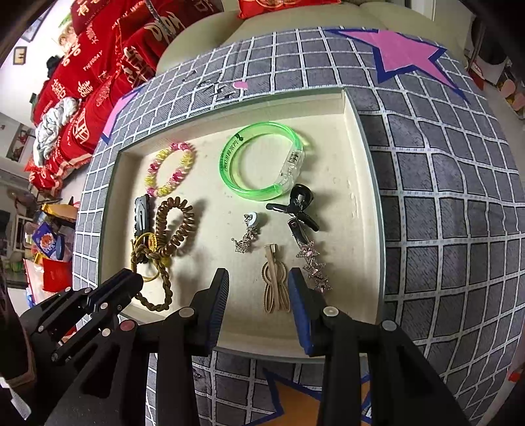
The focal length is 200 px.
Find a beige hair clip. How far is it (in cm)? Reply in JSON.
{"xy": [275, 285], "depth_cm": 15.4}
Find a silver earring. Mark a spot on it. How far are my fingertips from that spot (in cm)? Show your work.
Where the fingertips would meet: pixel (258, 279), depth ≈ 12.9 cm
Silver earring: pixel (246, 236), depth ≈ 16.8 cm
Ahead = object depth - fingertip depth = 16.8 - 12.9 = 3.9 cm
Right of the fingertips ≈ -1.0 cm
Down from the fingertips ≈ -2.6 cm
Distance = √(ahead² + right² + down²) = √(3.9² + (-1.0)² + (-2.6)²) = 4.8 cm
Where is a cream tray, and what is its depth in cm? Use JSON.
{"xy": [348, 147], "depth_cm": 15.8}
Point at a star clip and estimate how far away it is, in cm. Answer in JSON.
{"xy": [313, 265], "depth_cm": 14.8}
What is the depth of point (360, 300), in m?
0.133
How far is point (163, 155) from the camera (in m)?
0.225
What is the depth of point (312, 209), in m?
0.158
